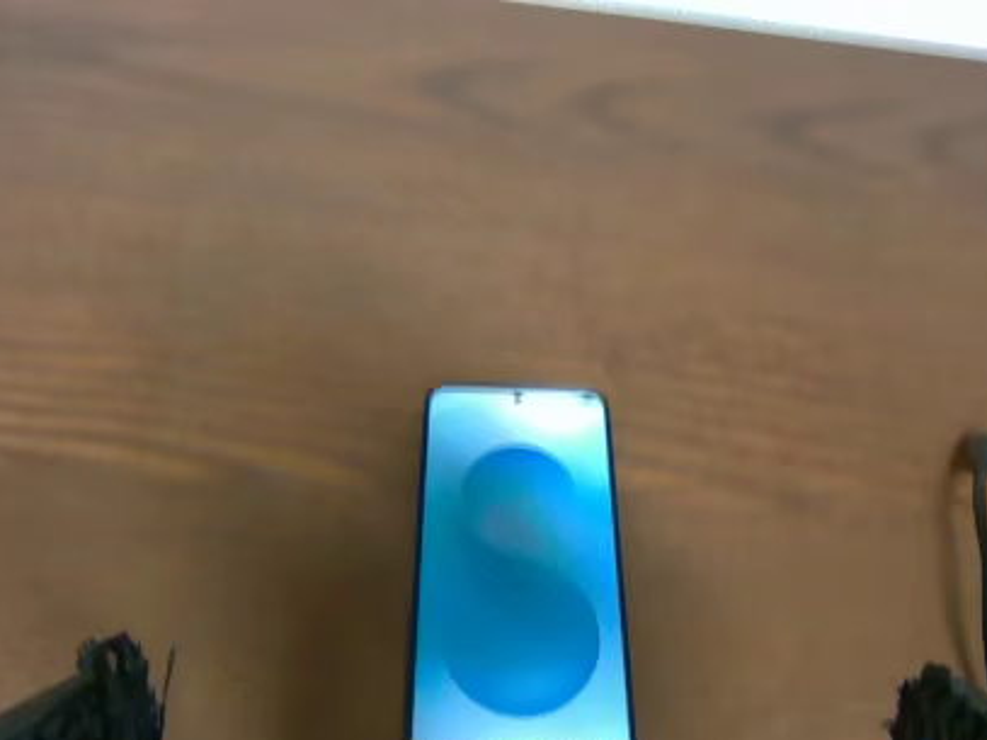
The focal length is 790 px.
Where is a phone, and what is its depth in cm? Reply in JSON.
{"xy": [522, 738], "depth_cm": 25.3}
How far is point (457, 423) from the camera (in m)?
0.312
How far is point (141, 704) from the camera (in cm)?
10.0
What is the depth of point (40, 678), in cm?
25.2
